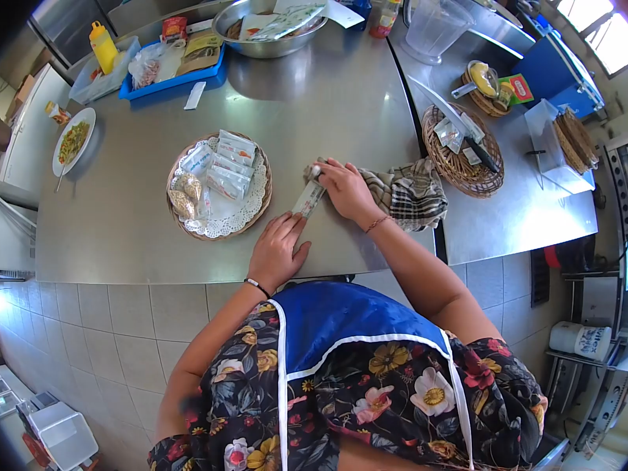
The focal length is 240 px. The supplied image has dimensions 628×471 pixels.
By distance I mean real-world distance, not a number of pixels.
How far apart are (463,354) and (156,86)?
32.18 inches

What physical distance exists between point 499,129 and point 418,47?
1.413 feet

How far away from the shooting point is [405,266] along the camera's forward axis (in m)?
0.354

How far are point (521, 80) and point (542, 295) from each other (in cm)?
202.4

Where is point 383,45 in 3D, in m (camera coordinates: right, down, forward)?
(0.210, -0.603, 0.568)

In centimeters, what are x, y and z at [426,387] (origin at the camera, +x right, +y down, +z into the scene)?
(9.6, 13.0, 16.1)

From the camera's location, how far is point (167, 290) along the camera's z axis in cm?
124.7

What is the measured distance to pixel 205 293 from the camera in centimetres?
125.6

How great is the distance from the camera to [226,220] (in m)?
0.430

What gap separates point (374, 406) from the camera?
0.166 metres

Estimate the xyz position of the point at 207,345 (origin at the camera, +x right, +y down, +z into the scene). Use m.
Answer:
(-0.161, 0.163, 0.312)

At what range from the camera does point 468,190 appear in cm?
45.2

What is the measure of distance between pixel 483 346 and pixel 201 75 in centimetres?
75.0

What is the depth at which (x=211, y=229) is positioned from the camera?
0.420 m

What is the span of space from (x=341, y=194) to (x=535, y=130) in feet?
2.821

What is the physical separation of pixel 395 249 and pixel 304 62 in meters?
0.592

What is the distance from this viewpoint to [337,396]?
18.2 centimetres

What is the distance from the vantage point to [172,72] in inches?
18.15

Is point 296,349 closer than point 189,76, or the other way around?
point 296,349
